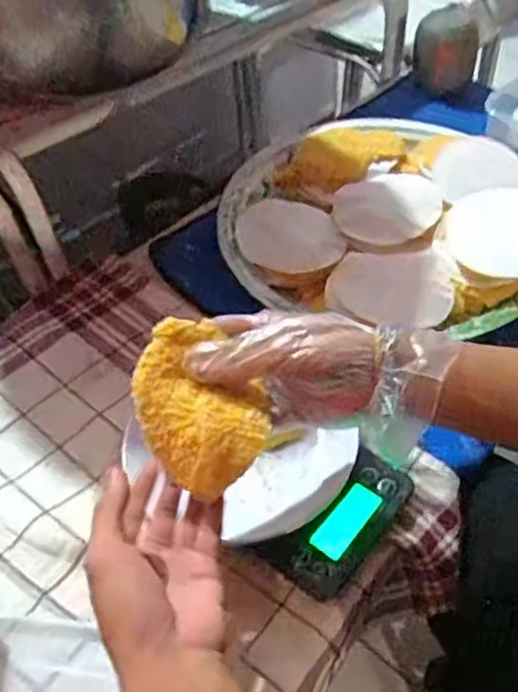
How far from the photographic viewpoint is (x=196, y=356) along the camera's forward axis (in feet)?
1.40

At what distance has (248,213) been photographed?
723 millimetres

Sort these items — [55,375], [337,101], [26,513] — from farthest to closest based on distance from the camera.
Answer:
[337,101] → [55,375] → [26,513]

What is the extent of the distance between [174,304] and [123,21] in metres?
0.28

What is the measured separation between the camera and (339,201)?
73.4 centimetres

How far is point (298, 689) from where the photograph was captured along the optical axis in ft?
1.49

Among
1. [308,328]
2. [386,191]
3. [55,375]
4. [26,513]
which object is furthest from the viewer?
[386,191]

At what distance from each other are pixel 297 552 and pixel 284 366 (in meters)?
0.17

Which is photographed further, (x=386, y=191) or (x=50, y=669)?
(x=386, y=191)

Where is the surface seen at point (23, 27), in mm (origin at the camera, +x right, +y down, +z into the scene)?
(-193, -270, 589)

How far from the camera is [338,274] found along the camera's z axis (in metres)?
0.64

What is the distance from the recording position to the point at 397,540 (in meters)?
0.51

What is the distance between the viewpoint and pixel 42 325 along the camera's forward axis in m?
0.69

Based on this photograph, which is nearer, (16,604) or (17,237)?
(16,604)

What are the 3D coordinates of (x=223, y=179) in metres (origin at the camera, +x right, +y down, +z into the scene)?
(-0.063, -0.344, 1.360)

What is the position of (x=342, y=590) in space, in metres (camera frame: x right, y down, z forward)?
(0.067, 0.191, 0.492)

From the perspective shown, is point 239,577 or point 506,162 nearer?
point 239,577

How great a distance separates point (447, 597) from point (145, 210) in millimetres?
1040

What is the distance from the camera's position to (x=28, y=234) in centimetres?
69.5

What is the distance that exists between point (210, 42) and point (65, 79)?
0.21 metres

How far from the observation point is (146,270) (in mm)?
727

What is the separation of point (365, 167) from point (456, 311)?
8.96 inches

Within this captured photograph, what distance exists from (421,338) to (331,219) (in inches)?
13.74
